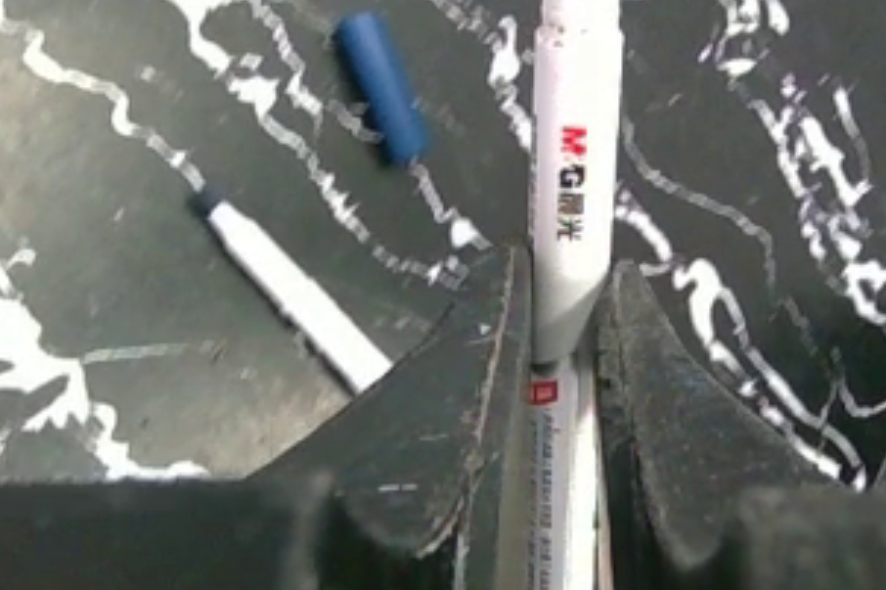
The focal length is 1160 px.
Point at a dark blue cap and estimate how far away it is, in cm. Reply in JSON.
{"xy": [368, 48], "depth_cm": 31.5}
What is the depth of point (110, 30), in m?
0.283
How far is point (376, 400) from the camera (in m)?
0.097
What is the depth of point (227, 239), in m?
0.283
